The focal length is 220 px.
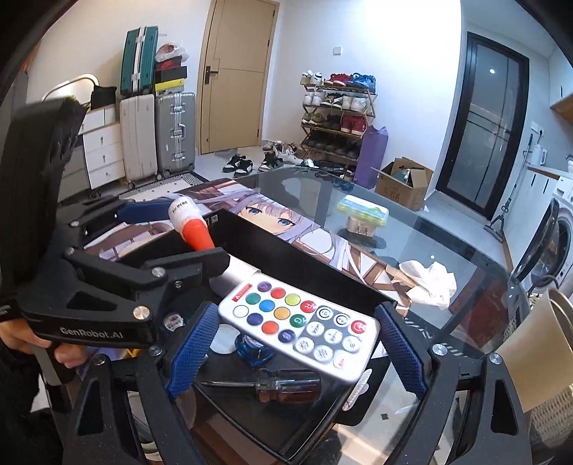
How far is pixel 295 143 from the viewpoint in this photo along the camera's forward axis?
2.371 m

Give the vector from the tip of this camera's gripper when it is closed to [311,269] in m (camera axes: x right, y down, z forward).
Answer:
(0.010, -0.020, 0.037)

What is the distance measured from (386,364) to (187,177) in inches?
73.85

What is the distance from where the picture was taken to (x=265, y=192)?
422 millimetres

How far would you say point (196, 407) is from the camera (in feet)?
0.389

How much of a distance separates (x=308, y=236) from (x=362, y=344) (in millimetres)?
228

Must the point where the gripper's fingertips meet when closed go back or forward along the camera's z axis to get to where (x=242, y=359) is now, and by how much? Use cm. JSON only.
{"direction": "forward", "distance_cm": 2.8}

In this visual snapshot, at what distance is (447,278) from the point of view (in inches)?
9.27

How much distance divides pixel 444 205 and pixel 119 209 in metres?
2.492

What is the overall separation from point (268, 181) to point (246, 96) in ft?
7.932

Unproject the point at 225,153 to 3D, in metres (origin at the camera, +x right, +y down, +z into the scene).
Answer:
(-0.824, -1.091, 2.279)

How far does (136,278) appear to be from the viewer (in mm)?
80

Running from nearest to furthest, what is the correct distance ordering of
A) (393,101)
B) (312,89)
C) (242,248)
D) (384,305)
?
1. (384,305)
2. (242,248)
3. (393,101)
4. (312,89)

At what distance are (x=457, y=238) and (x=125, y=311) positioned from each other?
54.0 centimetres

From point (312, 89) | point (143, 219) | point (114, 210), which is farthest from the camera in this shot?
point (312, 89)

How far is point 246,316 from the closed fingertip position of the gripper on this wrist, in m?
0.034

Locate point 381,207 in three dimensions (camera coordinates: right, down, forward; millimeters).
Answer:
(140, -66, 342)

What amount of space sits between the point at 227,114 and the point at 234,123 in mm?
150

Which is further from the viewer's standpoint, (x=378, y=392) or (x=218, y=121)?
(x=218, y=121)

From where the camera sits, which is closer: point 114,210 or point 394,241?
point 114,210

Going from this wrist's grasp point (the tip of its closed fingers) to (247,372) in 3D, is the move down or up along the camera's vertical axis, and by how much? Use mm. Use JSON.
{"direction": "down", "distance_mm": 61}

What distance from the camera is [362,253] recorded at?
297mm

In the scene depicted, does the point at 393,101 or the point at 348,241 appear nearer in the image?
the point at 348,241

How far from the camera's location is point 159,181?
151.6 cm

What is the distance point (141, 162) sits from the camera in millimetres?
1345

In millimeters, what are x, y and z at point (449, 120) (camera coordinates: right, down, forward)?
(1278, -1061, 1268)

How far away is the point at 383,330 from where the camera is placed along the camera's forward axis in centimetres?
10.1
